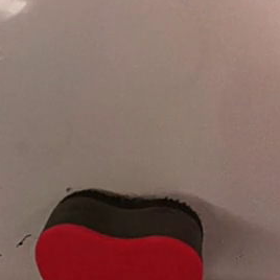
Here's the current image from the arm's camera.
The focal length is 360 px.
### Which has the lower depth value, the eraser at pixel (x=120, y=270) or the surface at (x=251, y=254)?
The eraser at pixel (x=120, y=270).

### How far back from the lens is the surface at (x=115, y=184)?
9.1 centimetres.

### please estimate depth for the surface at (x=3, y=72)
7.6 centimetres.

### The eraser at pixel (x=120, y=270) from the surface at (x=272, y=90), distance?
6.0 centimetres.

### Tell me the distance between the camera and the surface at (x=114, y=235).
7.3 centimetres.

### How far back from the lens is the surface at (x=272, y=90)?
9.1 centimetres.

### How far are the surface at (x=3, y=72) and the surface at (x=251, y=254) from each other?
9.3 centimetres.

